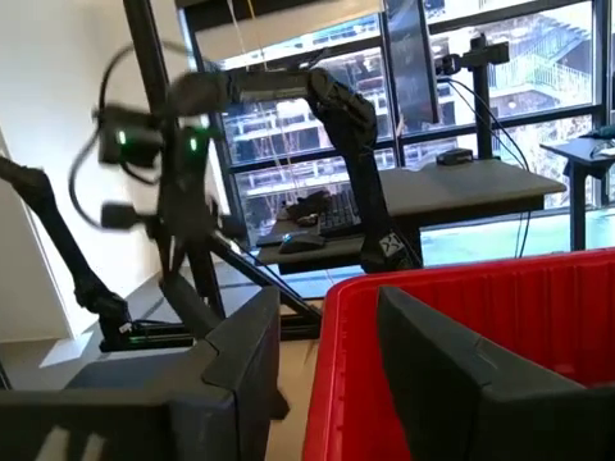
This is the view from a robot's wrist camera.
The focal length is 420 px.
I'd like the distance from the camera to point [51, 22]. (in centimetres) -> 322.7 centimetres or so.
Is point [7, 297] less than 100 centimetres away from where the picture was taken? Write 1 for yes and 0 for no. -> 0
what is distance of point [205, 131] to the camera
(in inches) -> About 19.5 inches from the camera.
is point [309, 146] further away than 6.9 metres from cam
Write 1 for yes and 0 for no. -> 0
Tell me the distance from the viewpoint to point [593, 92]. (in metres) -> Depth: 3.403 metres.
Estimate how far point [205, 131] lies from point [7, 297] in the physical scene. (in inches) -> ~141.3 inches
